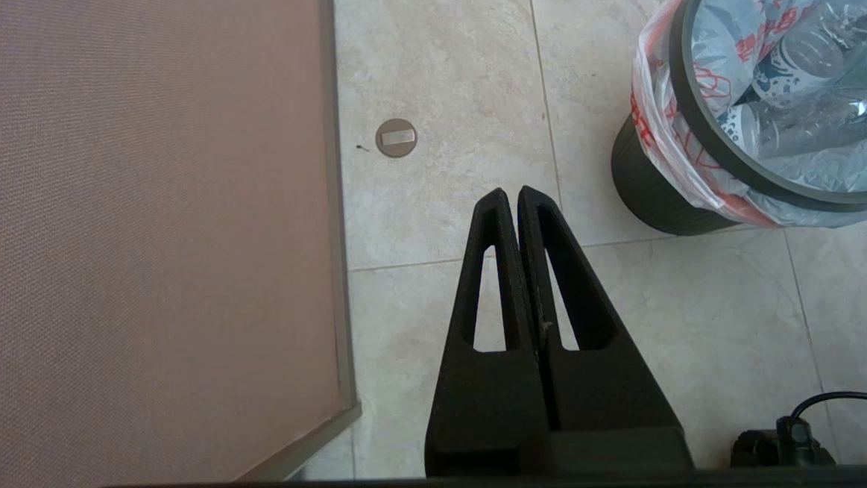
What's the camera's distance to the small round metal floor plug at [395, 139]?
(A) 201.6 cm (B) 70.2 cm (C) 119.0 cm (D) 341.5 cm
B

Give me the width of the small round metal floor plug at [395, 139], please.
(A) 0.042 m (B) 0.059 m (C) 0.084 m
B

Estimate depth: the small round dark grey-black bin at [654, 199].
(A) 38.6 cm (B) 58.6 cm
B

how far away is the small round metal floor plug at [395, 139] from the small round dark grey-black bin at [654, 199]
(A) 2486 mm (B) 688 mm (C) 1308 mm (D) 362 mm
D

